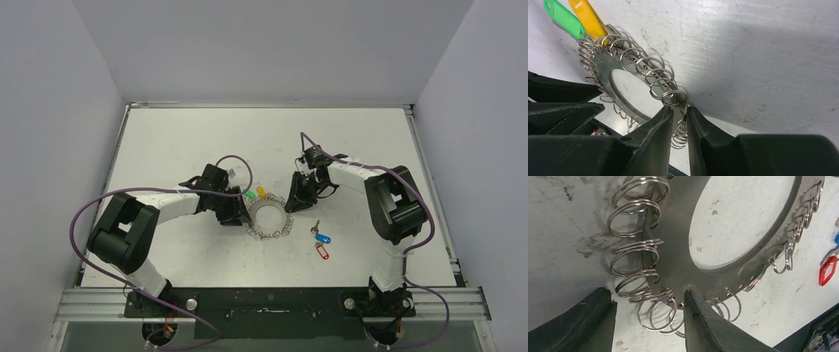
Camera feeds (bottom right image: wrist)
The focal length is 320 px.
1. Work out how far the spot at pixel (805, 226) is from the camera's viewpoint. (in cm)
24.1 cm
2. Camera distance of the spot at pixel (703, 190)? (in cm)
15.2 cm
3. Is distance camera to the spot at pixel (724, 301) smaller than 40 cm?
yep
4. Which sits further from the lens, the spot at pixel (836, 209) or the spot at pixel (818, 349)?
the spot at pixel (818, 349)
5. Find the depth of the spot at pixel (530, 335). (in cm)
8.4 cm
